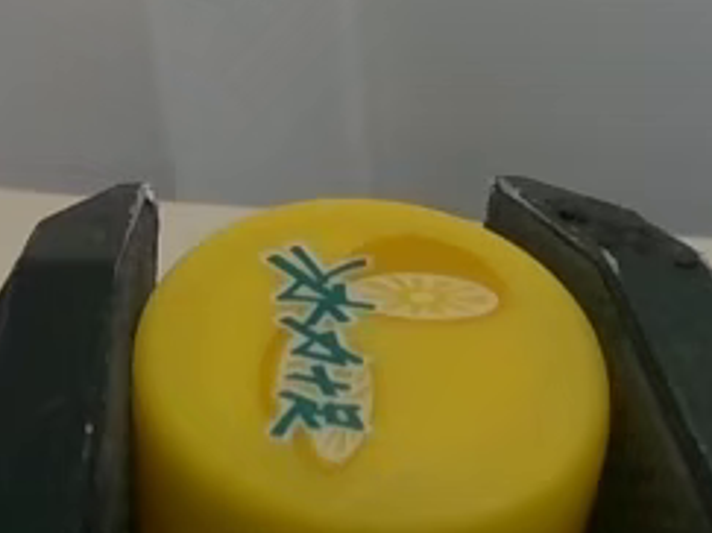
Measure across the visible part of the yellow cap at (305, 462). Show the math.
Real span ≈ 2.7 cm
Opposite edges: (136, 454), (595, 478)
Span in pixels = √((595 - 136)² + (478 - 454)²) = 460 px
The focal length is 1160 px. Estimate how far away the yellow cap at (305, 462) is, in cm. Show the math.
Distance = focal length · real span / span in pixels = 1160 · 2.7 / 460 = 6.8 cm
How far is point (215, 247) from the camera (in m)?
0.08
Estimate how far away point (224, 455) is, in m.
0.07
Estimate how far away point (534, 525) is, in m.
0.07
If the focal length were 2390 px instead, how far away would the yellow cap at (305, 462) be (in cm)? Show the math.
Distance = focal length · real span / span in pixels = 2390 · 2.7 / 460 = 14.0 cm
